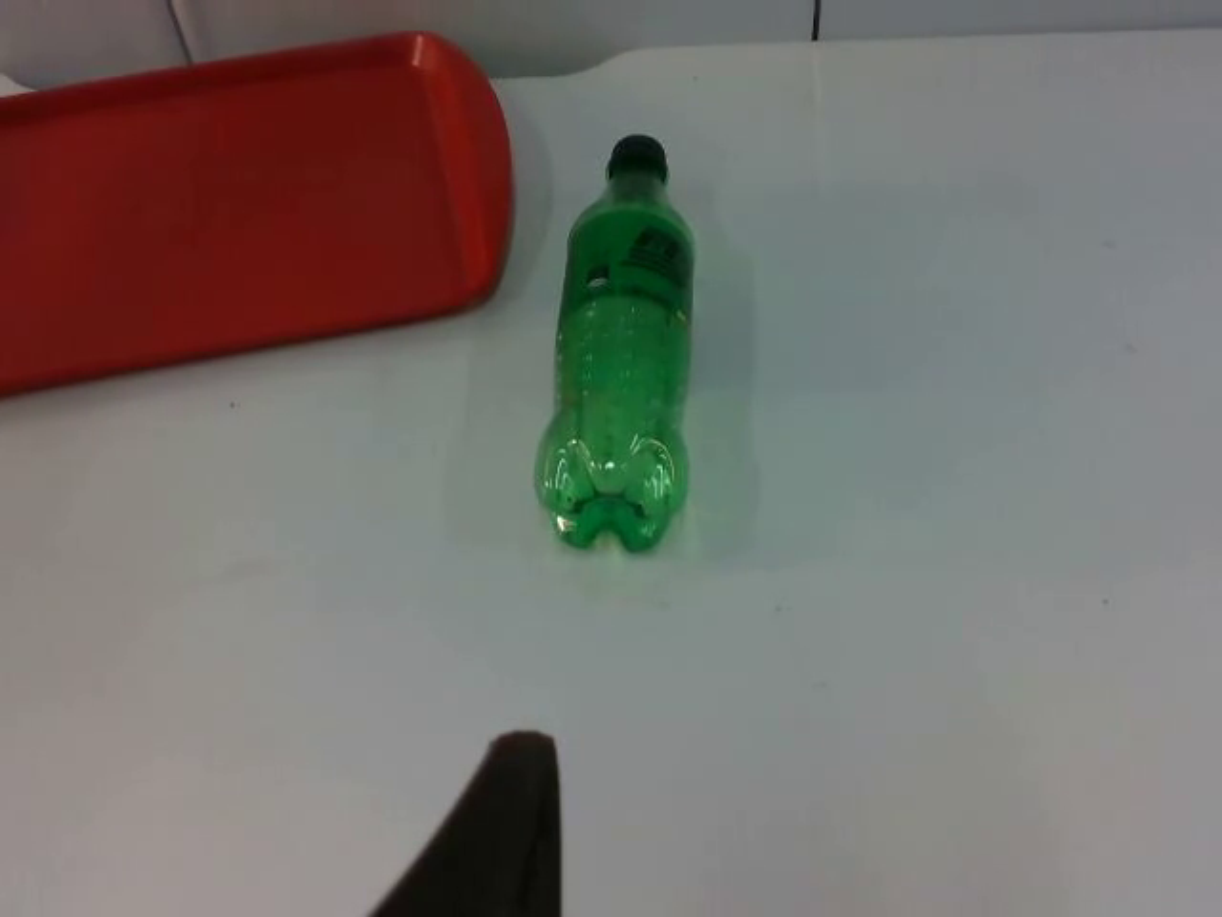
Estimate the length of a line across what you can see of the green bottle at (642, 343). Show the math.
True size ≈ 5.8 cm
Endpoints: (556, 341), (690, 345)
Size in pixels = √((690 - 556)² + (345 - 341)²) = 134 px
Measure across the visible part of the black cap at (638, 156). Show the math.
True size ≈ 2.9 cm
Endpoints: (611, 154), (666, 159)
Size in pixels = √((666 - 611)² + (159 - 154)²) = 55 px
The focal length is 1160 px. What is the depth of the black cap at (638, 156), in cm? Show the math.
Distance = focal length · true size / size in pixels = 1160 · 2.9 / 55 = 61.2 cm
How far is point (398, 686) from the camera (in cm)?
45.0
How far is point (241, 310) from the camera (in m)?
0.591
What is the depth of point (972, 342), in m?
0.553
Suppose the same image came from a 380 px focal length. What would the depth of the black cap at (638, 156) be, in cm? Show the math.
Distance = focal length · true size / size in pixels = 380 · 2.9 / 55 = 20.0 cm
